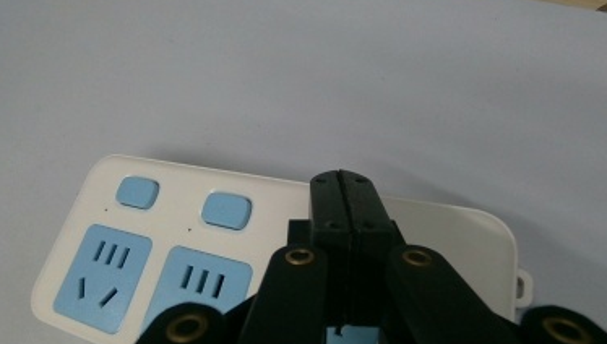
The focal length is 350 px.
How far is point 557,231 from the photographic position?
4.65 inches

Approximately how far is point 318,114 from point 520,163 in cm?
8.3

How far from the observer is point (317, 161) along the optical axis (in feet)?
0.507

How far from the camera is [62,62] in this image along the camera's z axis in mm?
241

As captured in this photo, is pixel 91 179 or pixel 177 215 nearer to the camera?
pixel 177 215

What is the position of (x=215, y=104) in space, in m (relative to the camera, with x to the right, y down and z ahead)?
(-0.046, -0.035, 0.184)

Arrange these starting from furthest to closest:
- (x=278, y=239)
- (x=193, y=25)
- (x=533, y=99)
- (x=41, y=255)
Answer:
(x=193, y=25), (x=41, y=255), (x=533, y=99), (x=278, y=239)

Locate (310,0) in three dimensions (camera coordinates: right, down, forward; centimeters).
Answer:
(0.4, -9.3, 19.2)

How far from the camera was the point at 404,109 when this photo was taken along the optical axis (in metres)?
0.150

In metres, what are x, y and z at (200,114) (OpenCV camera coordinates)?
(-0.054, -0.030, 0.184)

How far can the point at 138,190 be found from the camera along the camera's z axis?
13.9cm

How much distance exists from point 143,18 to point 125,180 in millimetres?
141

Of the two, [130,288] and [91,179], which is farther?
[91,179]

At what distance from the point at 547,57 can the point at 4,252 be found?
0.279 m

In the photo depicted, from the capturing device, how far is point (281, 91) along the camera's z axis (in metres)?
0.174

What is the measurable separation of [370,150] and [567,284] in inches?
3.18

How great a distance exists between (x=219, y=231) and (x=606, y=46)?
0.525 ft

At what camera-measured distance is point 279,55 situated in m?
0.184

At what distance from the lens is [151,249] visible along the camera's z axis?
0.419 feet

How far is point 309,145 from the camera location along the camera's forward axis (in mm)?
158

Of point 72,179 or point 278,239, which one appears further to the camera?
point 72,179

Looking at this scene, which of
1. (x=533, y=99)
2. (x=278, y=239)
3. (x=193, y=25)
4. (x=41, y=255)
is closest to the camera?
(x=278, y=239)

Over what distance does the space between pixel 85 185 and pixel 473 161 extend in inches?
6.27
